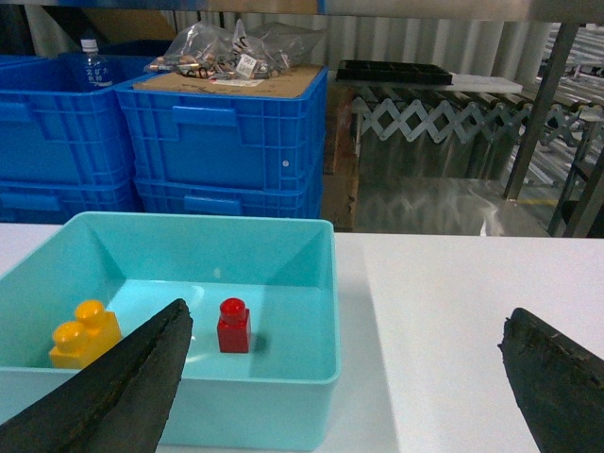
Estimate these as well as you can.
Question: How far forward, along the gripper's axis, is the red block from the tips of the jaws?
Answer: 8.3 inches

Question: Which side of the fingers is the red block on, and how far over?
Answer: 3.5 inches left

